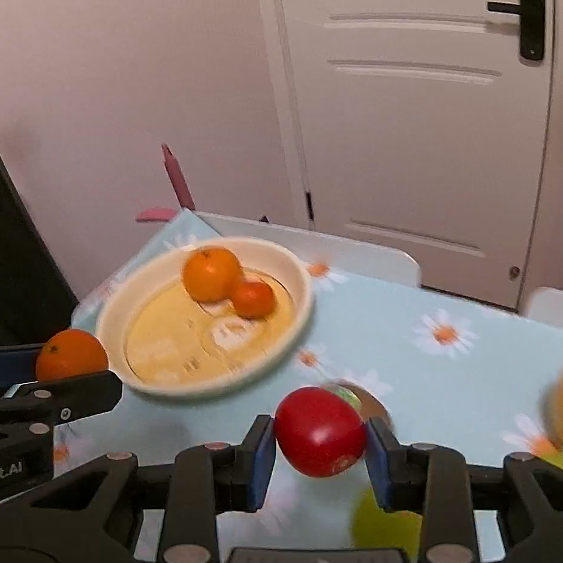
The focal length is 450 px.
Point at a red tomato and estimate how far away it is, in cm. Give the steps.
Location: (320, 432)
Opposite edges: (291, 392), (346, 469)
Apparent size = √((346 - 291)² + (469 - 392)²) = 95 px
Actual size ≈ 3.0 cm
Distance from the camera = focal length × actual size / apparent size = 450 × 3.0 / 95 = 14.2 cm
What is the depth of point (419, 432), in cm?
30.6
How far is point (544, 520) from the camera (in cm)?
6.2
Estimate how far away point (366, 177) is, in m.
1.362
